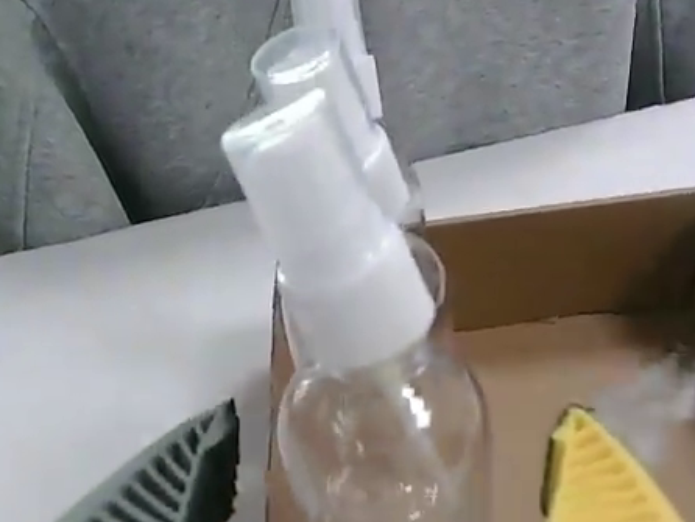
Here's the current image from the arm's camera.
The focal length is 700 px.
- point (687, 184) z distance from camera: 0.386m.
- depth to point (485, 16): 0.422m.
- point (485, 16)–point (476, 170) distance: 0.088m.
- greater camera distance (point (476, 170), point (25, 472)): Point (476, 170).
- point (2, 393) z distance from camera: 0.321m.
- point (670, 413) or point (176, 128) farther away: Point (176, 128).
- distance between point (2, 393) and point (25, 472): 0.059m.
